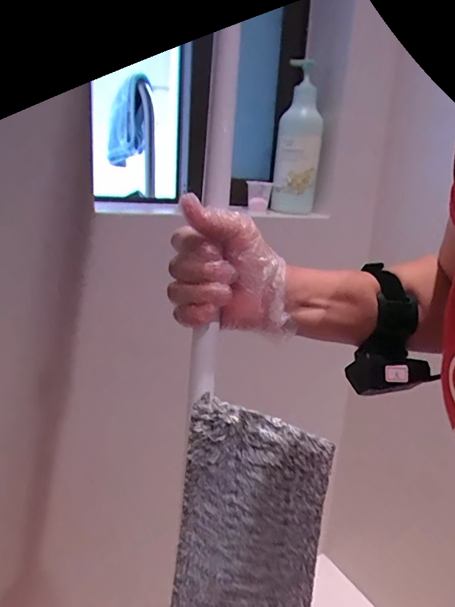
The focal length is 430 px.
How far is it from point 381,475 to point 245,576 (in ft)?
2.883

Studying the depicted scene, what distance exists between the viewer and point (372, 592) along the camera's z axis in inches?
41.05

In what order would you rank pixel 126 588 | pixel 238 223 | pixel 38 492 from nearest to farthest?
pixel 238 223
pixel 38 492
pixel 126 588

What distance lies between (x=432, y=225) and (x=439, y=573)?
0.835m

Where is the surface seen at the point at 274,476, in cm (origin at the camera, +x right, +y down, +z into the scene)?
(3.5, 12.7, 31.9)

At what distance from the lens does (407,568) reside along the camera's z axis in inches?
41.24

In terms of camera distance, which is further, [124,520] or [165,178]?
[165,178]

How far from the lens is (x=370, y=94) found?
0.905 metres

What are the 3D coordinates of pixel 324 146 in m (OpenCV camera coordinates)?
(0.206, -0.332, 0.917)

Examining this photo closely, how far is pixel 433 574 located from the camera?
3.401 feet

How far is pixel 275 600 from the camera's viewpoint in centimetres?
32.4

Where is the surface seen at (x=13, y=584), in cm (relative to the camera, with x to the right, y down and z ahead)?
(-42.2, 55.4, 85.6)

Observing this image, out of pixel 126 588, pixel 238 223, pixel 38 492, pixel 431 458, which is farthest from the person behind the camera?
pixel 431 458

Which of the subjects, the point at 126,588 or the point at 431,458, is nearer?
the point at 126,588

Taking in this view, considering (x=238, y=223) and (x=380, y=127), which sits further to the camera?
(x=380, y=127)

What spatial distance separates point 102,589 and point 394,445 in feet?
2.497

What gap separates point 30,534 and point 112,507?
168mm

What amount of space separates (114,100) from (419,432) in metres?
1.095

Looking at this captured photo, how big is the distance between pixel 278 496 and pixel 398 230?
87.9 centimetres

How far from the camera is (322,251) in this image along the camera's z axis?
98.9cm

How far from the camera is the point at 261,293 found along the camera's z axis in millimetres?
342

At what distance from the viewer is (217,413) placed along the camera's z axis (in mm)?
314

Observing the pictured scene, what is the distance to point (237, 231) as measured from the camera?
337mm
